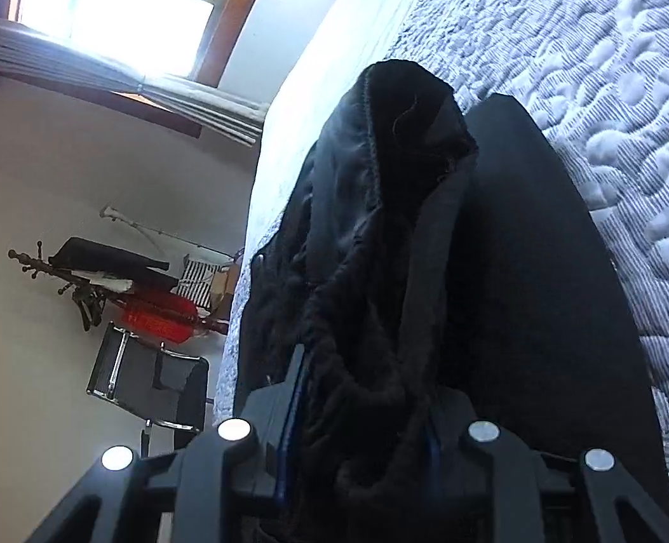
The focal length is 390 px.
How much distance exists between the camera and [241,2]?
160.5 cm

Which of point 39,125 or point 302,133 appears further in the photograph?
point 39,125

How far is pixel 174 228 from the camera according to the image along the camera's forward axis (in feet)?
8.787

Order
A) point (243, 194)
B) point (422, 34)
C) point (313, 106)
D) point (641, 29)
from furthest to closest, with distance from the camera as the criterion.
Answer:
1. point (243, 194)
2. point (313, 106)
3. point (422, 34)
4. point (641, 29)

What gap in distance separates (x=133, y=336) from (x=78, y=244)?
2.162 feet

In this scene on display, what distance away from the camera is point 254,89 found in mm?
1959

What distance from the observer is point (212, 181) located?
2.460 m

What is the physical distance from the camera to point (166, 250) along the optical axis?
2614 millimetres

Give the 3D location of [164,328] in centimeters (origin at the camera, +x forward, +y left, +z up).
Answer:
(217.6, 102.1, -33.7)

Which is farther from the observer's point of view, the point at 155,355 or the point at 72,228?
the point at 72,228

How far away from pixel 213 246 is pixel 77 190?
1139 mm

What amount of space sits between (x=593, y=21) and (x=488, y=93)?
10.0 cm

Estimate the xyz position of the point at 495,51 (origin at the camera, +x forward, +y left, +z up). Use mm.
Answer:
(254, -124, 174)

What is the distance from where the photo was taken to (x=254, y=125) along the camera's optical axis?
6.515 ft

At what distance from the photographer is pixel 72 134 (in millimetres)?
2062

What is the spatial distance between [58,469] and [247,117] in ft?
7.504

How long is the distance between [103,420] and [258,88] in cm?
210.2

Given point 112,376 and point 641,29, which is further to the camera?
point 112,376

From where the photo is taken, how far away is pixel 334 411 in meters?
0.089

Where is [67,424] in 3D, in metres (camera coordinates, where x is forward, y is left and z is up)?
(1.769, 1.577, -0.888)

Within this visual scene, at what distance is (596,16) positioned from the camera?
155 millimetres

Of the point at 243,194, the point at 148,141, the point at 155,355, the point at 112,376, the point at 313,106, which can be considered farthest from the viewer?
the point at 243,194

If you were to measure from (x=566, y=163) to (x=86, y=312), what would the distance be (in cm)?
247.1
